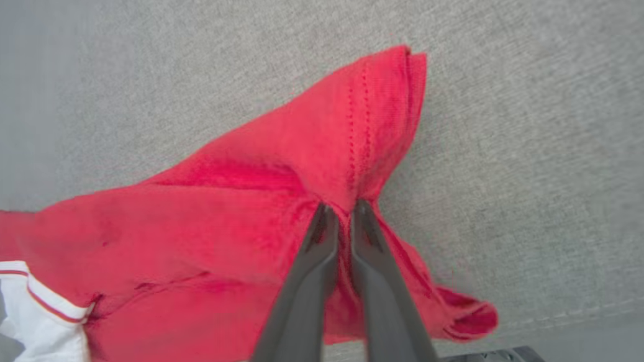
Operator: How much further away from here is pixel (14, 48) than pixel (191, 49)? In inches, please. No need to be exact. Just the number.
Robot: 4
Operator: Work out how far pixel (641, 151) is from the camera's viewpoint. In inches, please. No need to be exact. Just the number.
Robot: 4
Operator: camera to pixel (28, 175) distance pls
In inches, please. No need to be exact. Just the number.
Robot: 11
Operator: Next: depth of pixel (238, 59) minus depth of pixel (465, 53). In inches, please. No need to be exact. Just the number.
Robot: 2
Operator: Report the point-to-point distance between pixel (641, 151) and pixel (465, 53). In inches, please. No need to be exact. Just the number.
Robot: 3
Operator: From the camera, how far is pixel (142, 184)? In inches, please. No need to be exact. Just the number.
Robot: 8
